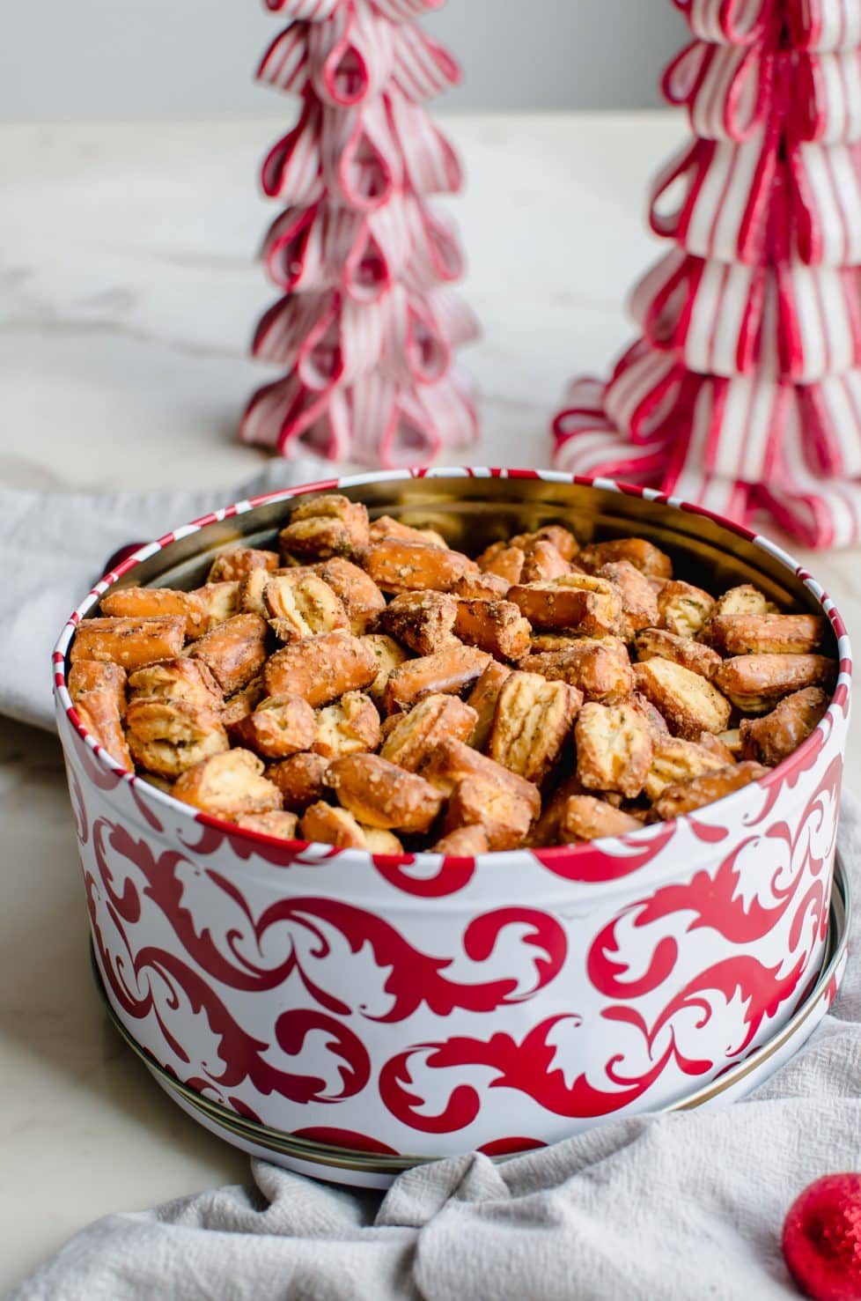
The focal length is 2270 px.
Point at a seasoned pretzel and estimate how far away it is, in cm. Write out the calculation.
Position in the image: (771, 678)
Endpoints: (717, 686), (835, 668)
Apparent size = √((835 - 717)² + (686 - 668)²) = 119 px
Physical size ≈ 2.9 cm
Distance = focal length · physical size / apparent size = 2270 · 2.9 / 119 = 55.3 cm
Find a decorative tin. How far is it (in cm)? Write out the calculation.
Position in the image: (458, 938)
Endpoints: (100, 964), (828, 840)
Apparent size = √((828 - 100)² + (964 - 840)²) = 738 px
Physical size ≈ 16.4 cm
Distance = focal length · physical size / apparent size = 2270 · 16.4 / 738 = 50.4 cm
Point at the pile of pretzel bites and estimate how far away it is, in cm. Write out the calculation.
Position in the image: (449, 687)
Endpoints: (69, 682), (828, 692)
Apparent size = √((828 - 69)² + (692 - 682)²) = 759 px
Physical size ≈ 18.4 cm
Distance = focal length · physical size / apparent size = 2270 · 18.4 / 759 = 55.0 cm
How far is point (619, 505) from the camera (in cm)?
61.6
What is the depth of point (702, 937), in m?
0.502
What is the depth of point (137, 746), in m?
0.536
